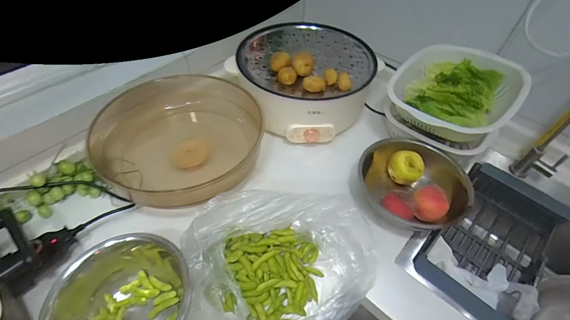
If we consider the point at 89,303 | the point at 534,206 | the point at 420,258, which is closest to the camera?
the point at 89,303

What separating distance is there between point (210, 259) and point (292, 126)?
1.121 ft

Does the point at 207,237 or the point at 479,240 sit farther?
the point at 479,240

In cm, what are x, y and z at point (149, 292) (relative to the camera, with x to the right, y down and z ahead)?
(-23.0, 22.6, 50.8)

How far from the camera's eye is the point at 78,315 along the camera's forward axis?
462mm

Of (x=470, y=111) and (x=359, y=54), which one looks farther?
(x=359, y=54)

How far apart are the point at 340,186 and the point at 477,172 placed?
33.8cm

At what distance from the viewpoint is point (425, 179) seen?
677 mm

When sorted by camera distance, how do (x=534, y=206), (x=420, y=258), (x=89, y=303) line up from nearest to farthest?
(x=89, y=303) < (x=420, y=258) < (x=534, y=206)

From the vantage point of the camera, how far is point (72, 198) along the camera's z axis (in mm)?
631

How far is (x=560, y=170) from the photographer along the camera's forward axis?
2.334 feet

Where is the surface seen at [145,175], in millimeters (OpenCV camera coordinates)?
(-313, 35, 671)

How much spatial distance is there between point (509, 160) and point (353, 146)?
15.10 inches

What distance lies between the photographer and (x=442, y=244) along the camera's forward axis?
0.643 m

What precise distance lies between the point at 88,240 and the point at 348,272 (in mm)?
485

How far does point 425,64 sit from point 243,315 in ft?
2.174

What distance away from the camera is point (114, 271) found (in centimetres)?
52.9

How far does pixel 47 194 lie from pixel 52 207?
3.0cm

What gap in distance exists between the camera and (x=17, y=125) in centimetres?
64.8

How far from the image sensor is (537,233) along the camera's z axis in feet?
2.377

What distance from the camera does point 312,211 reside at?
0.560 meters

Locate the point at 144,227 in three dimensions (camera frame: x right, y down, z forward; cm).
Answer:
(-28.9, 13.8, 61.4)
